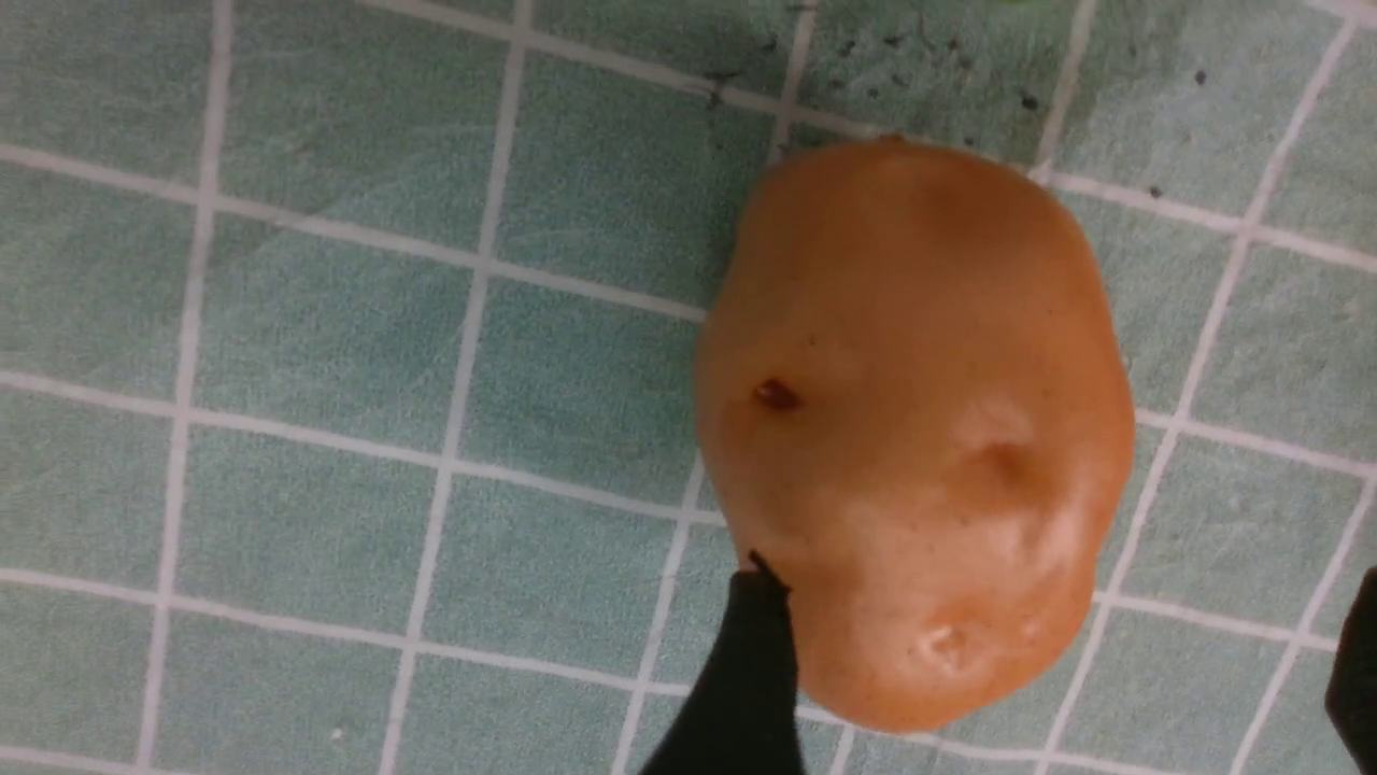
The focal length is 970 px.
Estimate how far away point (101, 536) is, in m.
0.182
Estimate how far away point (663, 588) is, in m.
0.199
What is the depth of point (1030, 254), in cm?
13.8
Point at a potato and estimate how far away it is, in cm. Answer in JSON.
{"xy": [914, 431], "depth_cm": 13.0}
